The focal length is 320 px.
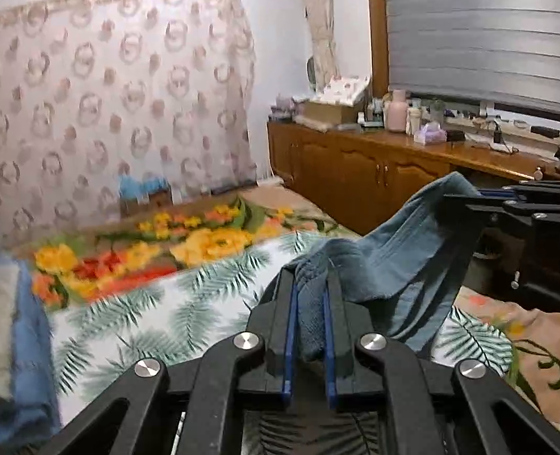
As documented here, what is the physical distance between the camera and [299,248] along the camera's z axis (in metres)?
0.622

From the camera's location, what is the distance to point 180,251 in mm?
1171

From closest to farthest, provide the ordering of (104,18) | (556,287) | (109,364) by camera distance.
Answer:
(109,364) < (556,287) < (104,18)

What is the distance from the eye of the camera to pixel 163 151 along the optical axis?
2055 mm

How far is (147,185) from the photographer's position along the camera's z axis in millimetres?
1991

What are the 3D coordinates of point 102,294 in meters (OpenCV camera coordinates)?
(-0.577, 0.224, 0.916)

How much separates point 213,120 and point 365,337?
227.0cm

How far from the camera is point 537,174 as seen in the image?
2.399 feet

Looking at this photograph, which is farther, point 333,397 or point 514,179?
point 514,179

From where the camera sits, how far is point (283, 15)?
2.097 m

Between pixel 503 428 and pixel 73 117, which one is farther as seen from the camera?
pixel 73 117

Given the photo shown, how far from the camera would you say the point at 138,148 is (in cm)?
196.2

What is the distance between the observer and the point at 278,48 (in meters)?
2.192

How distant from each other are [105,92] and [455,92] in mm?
2134

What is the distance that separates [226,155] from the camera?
90.20 inches

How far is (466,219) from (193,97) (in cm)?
218.0

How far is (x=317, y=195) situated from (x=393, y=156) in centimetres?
71.0

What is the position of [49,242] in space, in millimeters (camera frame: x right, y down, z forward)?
(-1076, 93, 1219)

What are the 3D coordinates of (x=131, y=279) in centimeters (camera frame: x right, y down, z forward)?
(-50.5, 18.2, 100.3)

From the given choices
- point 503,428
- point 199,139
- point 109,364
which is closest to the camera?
point 503,428

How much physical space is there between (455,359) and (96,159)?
2139 millimetres

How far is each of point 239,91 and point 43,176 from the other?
1.501 metres

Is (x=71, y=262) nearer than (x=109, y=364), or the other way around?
(x=109, y=364)
